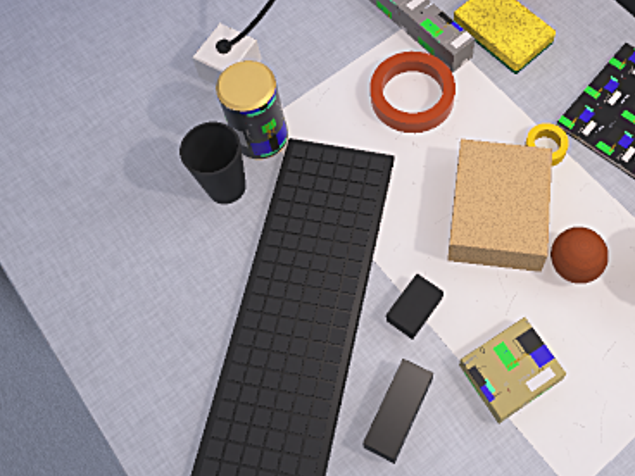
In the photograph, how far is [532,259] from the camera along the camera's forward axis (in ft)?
2.944

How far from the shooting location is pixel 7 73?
1.098 metres

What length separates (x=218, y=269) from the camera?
3.173ft

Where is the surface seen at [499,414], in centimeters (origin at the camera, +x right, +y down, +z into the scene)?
(18.4, 17.5, 84.9)

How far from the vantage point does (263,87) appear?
35.84 inches

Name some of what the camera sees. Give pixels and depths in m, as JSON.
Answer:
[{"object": "block", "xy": [397, 411], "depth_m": 0.859}, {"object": "box", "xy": [501, 206], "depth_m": 0.907}]

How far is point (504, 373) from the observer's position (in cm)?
86.4

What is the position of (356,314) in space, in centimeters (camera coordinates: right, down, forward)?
(4.4, 8.1, 91.7)

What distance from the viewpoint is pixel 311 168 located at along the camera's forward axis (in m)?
0.985

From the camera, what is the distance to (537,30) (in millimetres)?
1020

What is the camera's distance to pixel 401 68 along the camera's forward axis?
1032 millimetres
